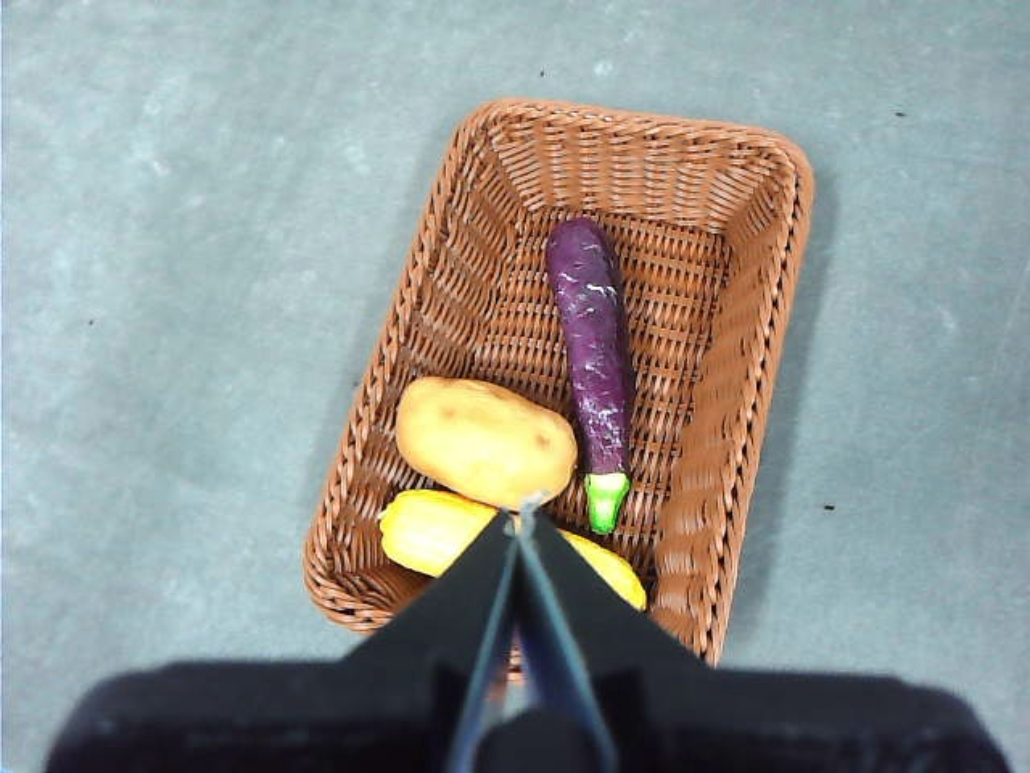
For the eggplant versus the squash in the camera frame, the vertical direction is up.
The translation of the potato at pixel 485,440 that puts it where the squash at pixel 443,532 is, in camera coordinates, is 20 mm to the left, 44 mm down and 6 mm forward.
